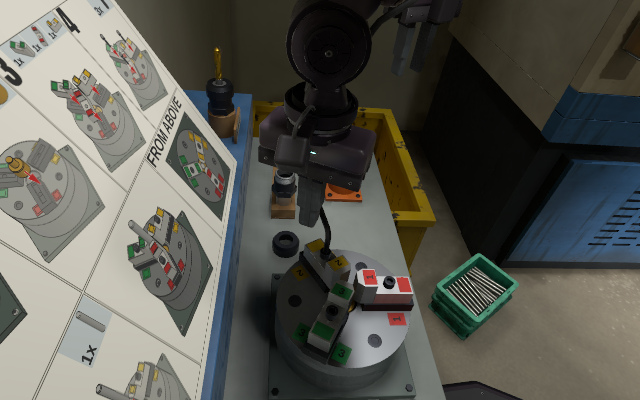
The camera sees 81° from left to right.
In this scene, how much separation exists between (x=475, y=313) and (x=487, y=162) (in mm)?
653

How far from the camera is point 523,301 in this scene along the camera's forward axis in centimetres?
160.4

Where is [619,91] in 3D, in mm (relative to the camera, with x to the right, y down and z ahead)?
(900, -326, 1136)

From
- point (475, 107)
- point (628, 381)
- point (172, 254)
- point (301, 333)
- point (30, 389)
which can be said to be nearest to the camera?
point (30, 389)

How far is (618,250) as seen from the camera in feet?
5.424

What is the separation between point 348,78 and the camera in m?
0.308

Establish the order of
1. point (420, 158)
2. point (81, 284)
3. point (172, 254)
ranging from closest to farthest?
point (81, 284) < point (172, 254) < point (420, 158)

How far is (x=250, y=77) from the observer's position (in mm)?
2225

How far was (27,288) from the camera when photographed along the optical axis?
0.223 m

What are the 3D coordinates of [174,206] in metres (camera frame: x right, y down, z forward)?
(-0.148, 0.007, 0.385)

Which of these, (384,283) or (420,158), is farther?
(420,158)

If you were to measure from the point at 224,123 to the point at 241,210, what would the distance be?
144 mm

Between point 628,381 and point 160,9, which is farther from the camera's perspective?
point 628,381

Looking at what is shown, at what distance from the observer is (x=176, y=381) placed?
30.6cm

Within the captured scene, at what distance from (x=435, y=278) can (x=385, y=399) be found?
1.281 meters

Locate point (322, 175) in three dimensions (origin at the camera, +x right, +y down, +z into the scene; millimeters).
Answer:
(3, -25, 380)

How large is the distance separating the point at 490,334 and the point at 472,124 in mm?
938

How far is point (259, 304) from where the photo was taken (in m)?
0.516

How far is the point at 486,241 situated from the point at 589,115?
0.665 metres

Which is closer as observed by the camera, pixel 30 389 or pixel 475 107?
pixel 30 389

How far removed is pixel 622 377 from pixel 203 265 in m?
1.698

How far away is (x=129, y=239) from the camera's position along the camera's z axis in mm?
312

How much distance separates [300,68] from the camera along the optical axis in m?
0.302
